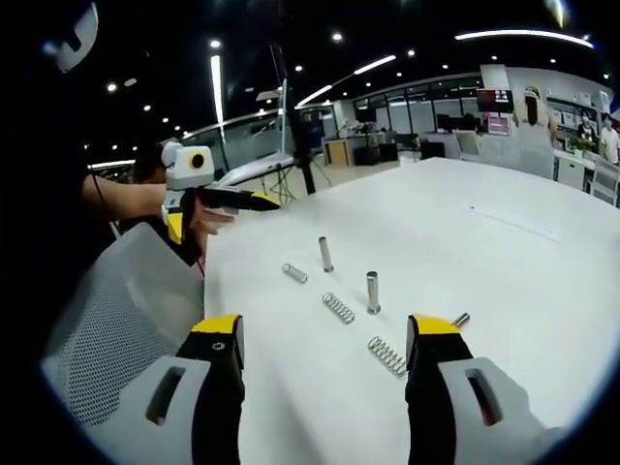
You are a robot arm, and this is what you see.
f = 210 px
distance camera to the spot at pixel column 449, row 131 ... 3588 mm
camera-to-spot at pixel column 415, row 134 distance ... 4576 mm
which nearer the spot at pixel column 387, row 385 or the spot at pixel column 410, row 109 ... the spot at pixel column 387, row 385
